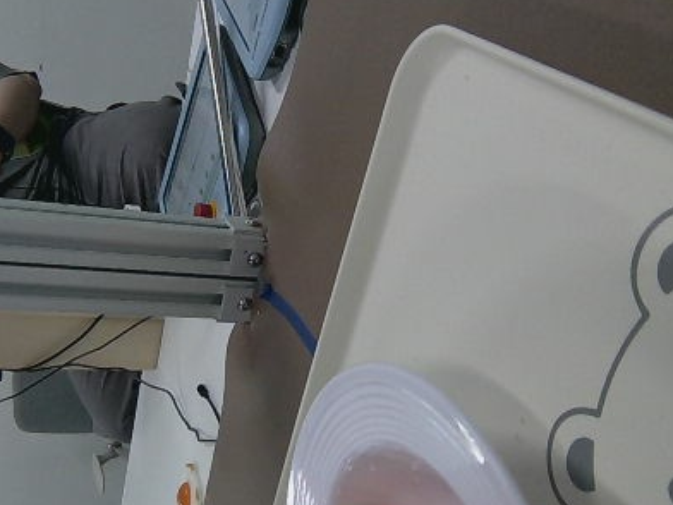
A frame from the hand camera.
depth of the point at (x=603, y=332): 24.9 centimeters
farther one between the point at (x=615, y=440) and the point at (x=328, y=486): The point at (x=328, y=486)
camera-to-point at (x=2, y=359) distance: 115.6 centimeters
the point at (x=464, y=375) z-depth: 31.2 centimeters
